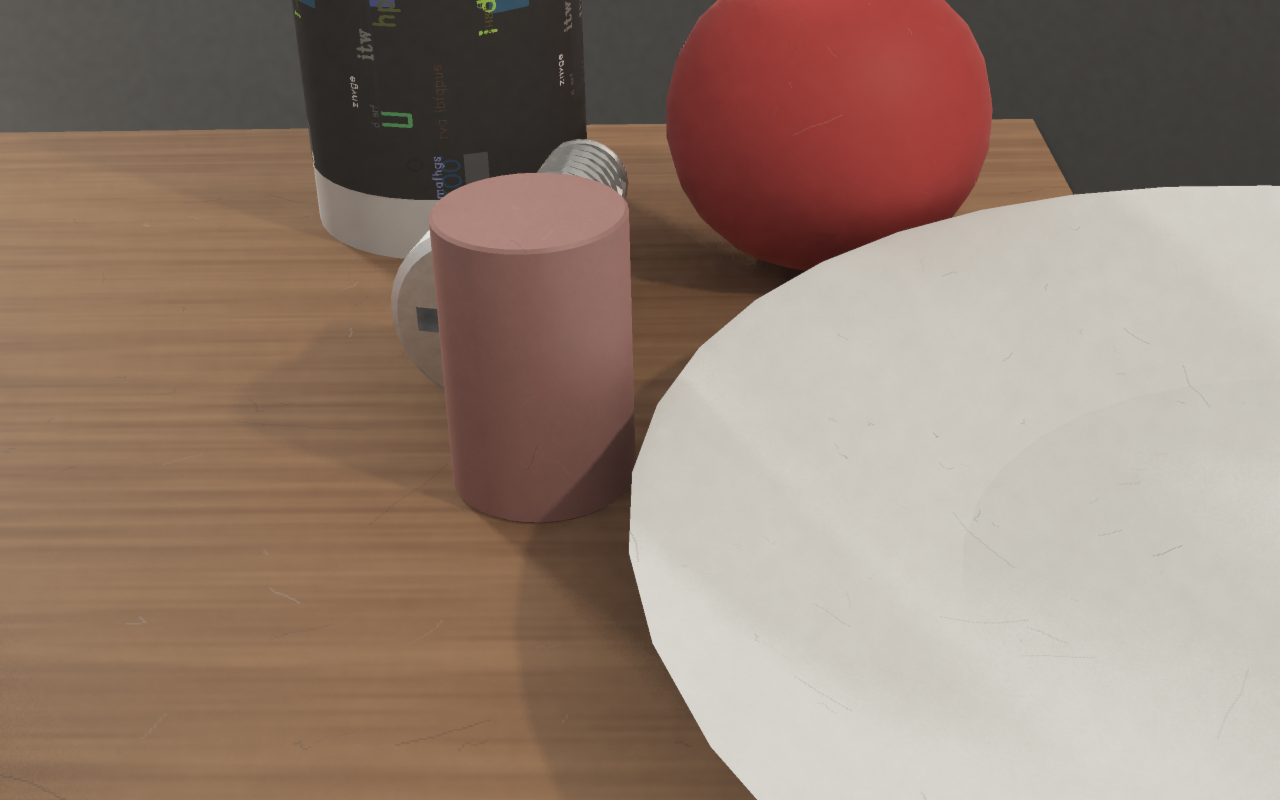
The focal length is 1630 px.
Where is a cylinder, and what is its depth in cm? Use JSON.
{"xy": [536, 344], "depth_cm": 26.4}
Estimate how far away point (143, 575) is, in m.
0.27
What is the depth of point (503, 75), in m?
0.36
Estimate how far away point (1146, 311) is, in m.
0.32
